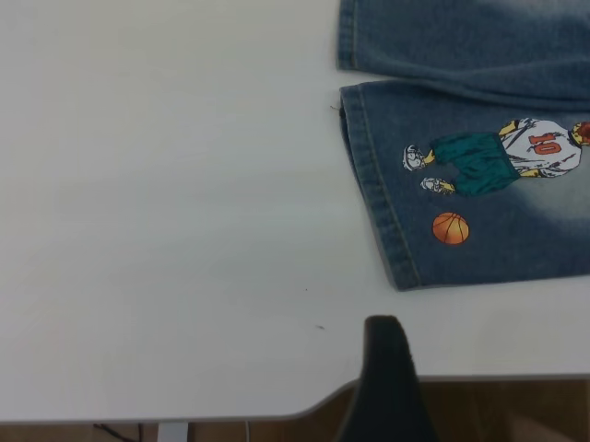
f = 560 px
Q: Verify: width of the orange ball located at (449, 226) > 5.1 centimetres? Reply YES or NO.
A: NO
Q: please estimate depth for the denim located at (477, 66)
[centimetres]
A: 48.7
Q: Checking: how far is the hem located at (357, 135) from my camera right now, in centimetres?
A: 46.1
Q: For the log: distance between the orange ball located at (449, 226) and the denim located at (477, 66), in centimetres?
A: 15.8
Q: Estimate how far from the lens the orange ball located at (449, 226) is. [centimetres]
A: 42.0
